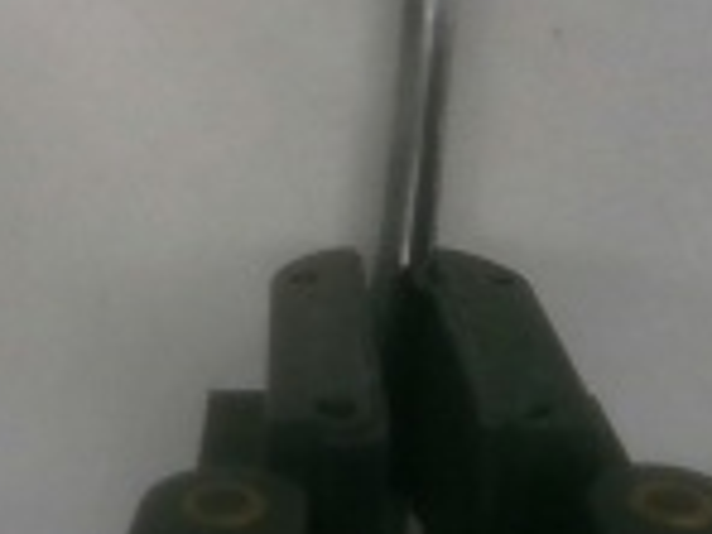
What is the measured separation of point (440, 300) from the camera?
0.083 m

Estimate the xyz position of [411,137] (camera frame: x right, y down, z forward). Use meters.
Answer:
(0.006, -0.014, 0.109)

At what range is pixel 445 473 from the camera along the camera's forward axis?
0.078 metres

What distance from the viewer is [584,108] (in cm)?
11.1

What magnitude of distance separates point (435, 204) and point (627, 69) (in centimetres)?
2.4

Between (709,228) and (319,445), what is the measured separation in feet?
0.198

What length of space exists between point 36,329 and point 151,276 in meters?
0.014

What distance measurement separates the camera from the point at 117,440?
113mm

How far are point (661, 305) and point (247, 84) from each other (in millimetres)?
50

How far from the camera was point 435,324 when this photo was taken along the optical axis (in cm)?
8.3

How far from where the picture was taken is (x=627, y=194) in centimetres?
11.2

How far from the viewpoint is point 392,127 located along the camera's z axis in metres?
0.111

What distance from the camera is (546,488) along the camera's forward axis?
70 mm

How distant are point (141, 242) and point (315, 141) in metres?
0.021

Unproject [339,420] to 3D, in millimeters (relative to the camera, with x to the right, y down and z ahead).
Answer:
(-1, 10, 70)

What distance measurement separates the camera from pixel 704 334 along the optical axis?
0.371 feet

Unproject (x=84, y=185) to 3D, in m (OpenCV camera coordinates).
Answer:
(-0.029, -0.009, 0.111)

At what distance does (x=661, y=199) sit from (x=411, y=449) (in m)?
0.043
